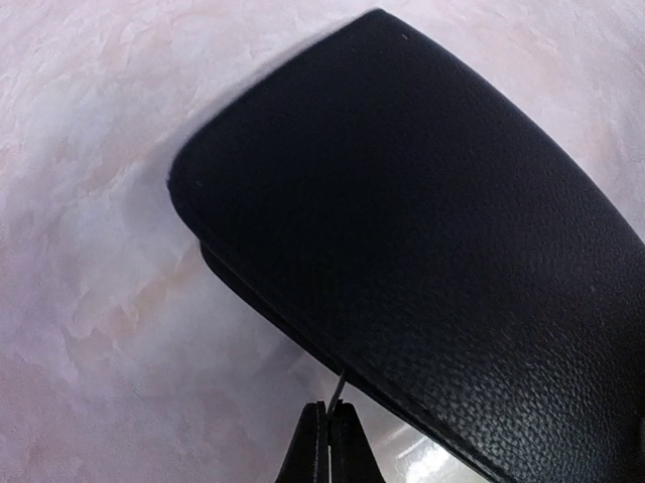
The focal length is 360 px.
**Out of point (x=473, y=393) and point (x=274, y=98), which one is the farther away? Reply in plain English.**
Between point (x=473, y=393) and point (x=274, y=98), the object deeper in the scene is point (x=274, y=98).

**In this picture, how far from the camera is point (x=183, y=18)? (in millimetres) Reply in plain English.**
From where the picture was taken, point (x=183, y=18) is about 132 mm away.

**From this vantage point, how far off is point (x=53, y=59)? (in millimetres) Reply in plain English.**
From where the picture was taken, point (x=53, y=59) is about 127 mm away.

**Point (x=316, y=140) is how far from the case at pixel (x=423, y=231)? (in millimetres) Reply in plain English.**
The 3D distance between the case at pixel (x=423, y=231) and point (x=316, y=140) comes to 40 mm.

**Find the depth of the case at pixel (x=423, y=231). (in millimetres) Reply in plain English.**
The image puts the case at pixel (x=423, y=231) at a depth of 92 mm.

**Tell me the distance from the viewpoint to point (x=426, y=121). (in millimetres) Reply in plain English.**
Looking through the camera, point (x=426, y=121) is about 103 mm away.

